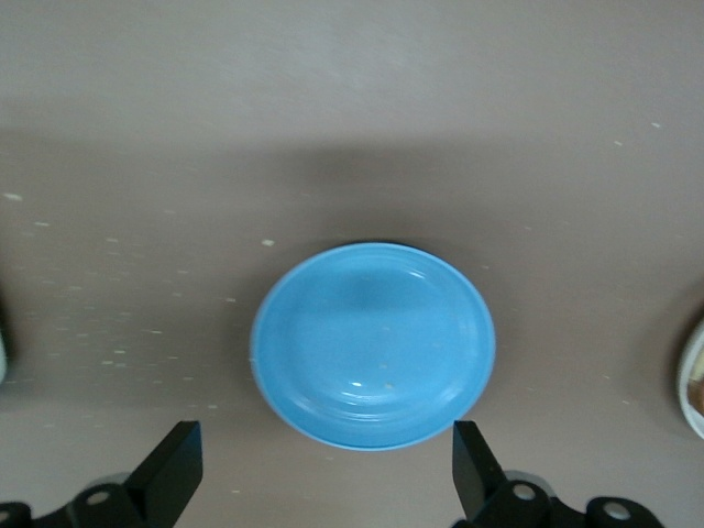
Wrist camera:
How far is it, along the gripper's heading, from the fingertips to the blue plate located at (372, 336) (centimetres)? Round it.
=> The blue plate located at (372, 336) is 20 centimetres ahead.
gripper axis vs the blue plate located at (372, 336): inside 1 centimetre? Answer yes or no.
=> no
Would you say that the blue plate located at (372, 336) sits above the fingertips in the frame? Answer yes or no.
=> Yes.
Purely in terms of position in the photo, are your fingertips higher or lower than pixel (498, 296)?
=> The fingertips are lower in the photo.
